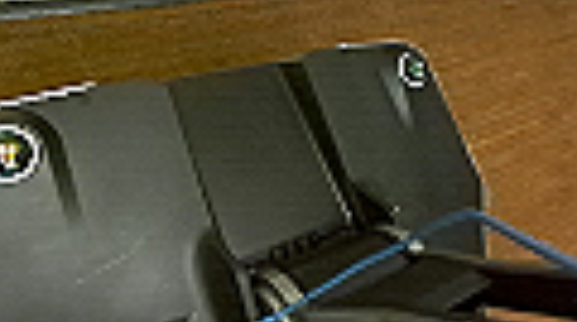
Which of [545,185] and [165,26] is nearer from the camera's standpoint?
[165,26]

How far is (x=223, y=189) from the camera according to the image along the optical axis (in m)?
0.523

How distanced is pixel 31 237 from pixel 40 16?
48.1 centimetres

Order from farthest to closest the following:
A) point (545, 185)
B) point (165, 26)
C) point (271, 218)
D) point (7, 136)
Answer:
point (545, 185), point (165, 26), point (271, 218), point (7, 136)

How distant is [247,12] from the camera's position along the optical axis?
2.574 feet

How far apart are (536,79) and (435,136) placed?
696mm

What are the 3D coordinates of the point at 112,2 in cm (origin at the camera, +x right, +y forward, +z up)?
(-32.6, 78.3, 29.6)

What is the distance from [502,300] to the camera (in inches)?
14.63

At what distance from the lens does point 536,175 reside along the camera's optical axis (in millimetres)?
1069

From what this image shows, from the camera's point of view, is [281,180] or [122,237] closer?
[122,237]

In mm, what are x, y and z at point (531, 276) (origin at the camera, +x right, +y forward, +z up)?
(183, 346, -87)

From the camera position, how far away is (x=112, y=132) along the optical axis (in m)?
0.455

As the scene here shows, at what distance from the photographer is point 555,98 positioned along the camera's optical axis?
3.995ft

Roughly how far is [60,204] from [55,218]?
0.014 metres

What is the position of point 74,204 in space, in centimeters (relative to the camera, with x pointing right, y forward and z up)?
(-21.2, 42.0, -4.3)

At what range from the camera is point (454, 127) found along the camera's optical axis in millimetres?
687

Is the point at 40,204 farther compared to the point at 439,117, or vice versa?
the point at 439,117

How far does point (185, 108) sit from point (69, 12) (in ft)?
1.224

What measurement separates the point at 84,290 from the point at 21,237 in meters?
0.076

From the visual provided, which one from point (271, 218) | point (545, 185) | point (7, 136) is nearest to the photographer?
point (7, 136)

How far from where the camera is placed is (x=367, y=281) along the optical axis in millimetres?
421

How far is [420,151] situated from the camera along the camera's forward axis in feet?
2.108

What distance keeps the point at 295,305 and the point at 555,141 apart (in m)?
1.081
